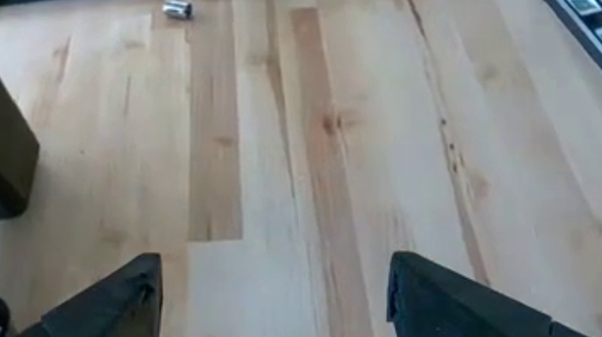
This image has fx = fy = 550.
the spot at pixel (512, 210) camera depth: 442 mm
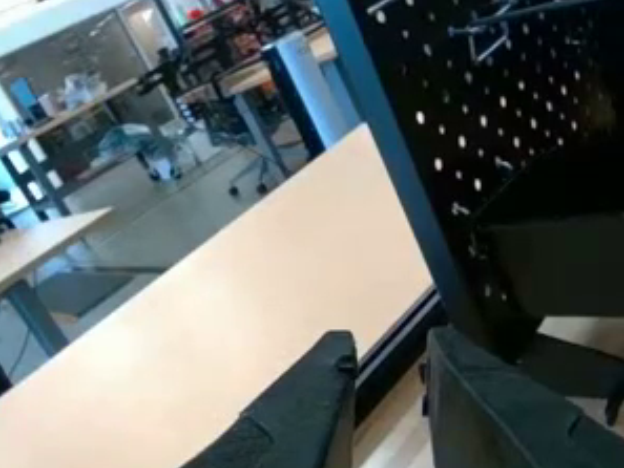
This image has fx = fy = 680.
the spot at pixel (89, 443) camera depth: 561 mm
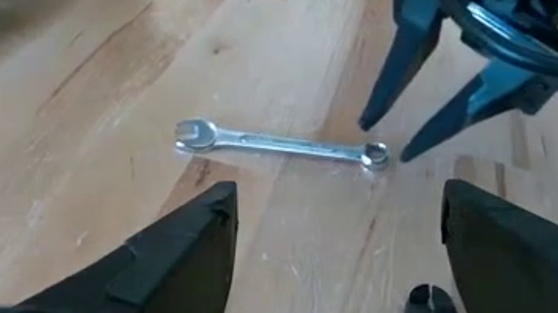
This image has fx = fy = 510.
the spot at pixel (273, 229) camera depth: 228 mm
